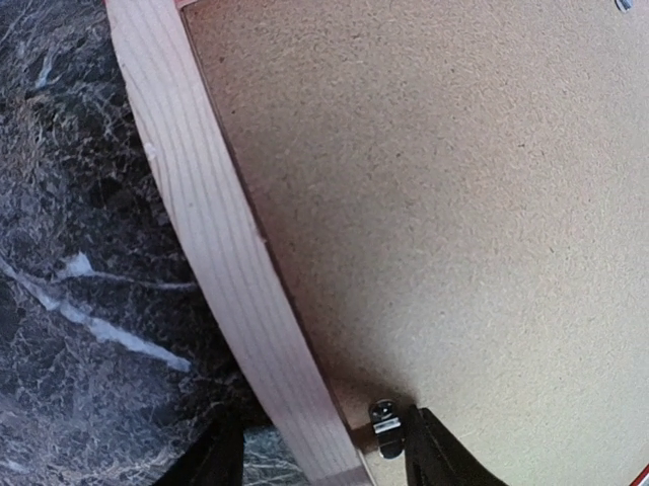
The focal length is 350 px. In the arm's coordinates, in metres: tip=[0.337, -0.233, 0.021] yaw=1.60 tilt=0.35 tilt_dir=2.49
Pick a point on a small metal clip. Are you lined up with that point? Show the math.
Small metal clip: at (383, 417)
Where the gripper would land: (324, 428)
Offset right in the picture ≈ 0.018 m
Offset up in the picture ≈ 0.000 m
Picture right, in the arm's axes = (cos(yaw), sin(yaw)) = (cos(1.60), sin(1.60)) = (-0.029, 1.000)
Picture up, in the arm's axes = (-sin(yaw), cos(yaw)) = (-1.000, -0.029)
Move = offset right × picture right + offset up × picture up = 0.018 × (-0.029, 1.000) + 0.000 × (-1.000, -0.029) = (-0.001, 0.018) m
Target = tip + move = (0.337, -0.233) + (-0.001, 0.018) = (0.336, -0.215) m
Distance to move = √((-0.001)² + 0.018²) = 0.018 m
Lined up (within 0.02 m)? 0.018 < 0.02, so yes
